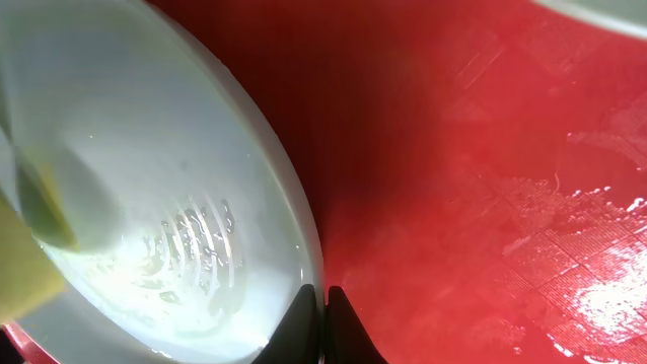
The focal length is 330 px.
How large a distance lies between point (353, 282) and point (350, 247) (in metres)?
0.014

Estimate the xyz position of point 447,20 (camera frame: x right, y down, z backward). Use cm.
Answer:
(2.7, -3.5, -7.2)

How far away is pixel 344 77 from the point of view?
0.084m

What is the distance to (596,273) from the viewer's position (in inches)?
3.21

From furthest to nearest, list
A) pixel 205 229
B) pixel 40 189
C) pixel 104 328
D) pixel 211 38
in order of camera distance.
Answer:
pixel 104 328
pixel 40 189
pixel 205 229
pixel 211 38

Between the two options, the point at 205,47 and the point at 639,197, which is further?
the point at 205,47

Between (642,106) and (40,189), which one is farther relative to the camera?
(40,189)

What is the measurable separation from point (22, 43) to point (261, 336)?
0.440ft

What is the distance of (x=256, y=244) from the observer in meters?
0.111

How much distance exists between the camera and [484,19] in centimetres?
6.9

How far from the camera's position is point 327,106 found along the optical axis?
8.9 cm

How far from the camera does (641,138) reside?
0.224ft

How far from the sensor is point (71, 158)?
0.124 m

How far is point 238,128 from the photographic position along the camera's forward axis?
9.6 cm

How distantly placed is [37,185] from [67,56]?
6.6cm

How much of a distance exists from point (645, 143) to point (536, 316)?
0.052 meters

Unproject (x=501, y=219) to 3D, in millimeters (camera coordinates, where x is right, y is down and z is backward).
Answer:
(46, 10, -84)

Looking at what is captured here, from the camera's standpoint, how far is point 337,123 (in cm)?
9.0

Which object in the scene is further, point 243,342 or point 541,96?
point 243,342

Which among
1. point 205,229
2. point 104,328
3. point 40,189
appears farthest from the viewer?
point 104,328

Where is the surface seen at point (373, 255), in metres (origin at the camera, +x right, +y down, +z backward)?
(0.015, 0.023, -0.102)

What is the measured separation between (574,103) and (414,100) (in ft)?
0.109

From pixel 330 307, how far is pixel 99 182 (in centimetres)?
10.4
